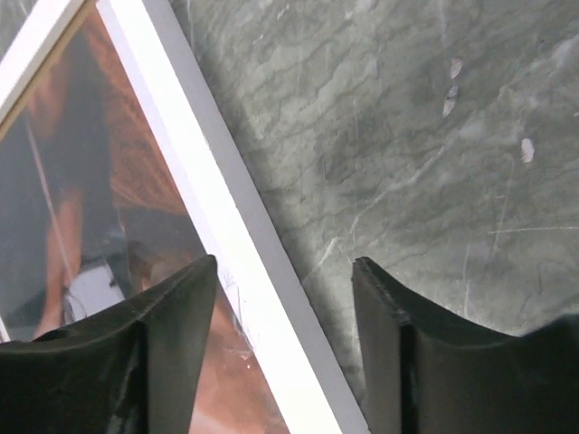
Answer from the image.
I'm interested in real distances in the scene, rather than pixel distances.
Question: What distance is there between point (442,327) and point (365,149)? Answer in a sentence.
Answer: Going straight from point (442,327) to point (365,149) covers 4.0 in.

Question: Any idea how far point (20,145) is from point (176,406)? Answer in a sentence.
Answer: The actual distance between point (20,145) and point (176,406) is close to 10.9 in.

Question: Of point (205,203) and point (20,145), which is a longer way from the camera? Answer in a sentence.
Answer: Checking point (205,203) against point (20,145), the farther from the camera turns out to be point (20,145).

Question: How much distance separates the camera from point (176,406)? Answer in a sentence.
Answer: The camera is separated from point (176,406) by 4.0 in.

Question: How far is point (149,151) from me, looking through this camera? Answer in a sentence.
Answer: From where the picture was taken, point (149,151) is about 8.8 in away.

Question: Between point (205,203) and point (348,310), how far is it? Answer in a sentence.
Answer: From point (348,310) to point (205,203) it is 3.4 in.

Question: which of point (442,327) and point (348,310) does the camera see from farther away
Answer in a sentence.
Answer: Between point (442,327) and point (348,310), the one lying at greater depth is point (348,310).

